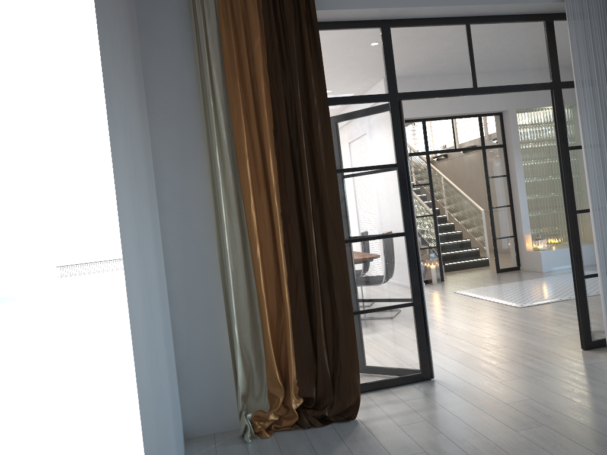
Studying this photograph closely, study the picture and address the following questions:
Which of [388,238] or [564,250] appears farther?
[564,250]

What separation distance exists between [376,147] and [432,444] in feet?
6.66

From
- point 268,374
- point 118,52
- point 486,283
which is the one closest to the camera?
point 118,52

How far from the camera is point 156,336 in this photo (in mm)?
2229

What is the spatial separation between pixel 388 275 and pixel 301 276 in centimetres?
80

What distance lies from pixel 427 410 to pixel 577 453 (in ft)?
3.09

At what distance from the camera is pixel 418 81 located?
396cm

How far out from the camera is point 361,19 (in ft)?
12.6

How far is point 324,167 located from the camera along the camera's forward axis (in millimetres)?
3404

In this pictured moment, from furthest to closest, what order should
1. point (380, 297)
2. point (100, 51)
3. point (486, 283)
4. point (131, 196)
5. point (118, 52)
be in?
point (486, 283)
point (380, 297)
point (118, 52)
point (131, 196)
point (100, 51)

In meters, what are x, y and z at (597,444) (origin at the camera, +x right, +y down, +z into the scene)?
(1.49, 1.16, 2.65)

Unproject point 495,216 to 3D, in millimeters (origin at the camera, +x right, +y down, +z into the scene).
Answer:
(3252, 47, 8884)

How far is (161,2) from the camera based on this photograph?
133 inches

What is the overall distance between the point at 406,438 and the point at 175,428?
1279mm

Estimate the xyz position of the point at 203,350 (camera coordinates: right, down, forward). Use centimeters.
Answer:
(-64, 88, 336)

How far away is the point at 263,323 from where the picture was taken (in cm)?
329

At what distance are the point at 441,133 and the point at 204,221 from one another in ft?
20.5

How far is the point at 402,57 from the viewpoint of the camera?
12.9ft

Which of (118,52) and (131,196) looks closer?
(131,196)

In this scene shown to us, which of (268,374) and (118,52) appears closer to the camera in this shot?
(118,52)

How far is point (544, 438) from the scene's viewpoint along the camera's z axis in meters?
2.78

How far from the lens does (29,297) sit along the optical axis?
1548 cm

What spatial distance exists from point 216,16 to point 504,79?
7.41 ft
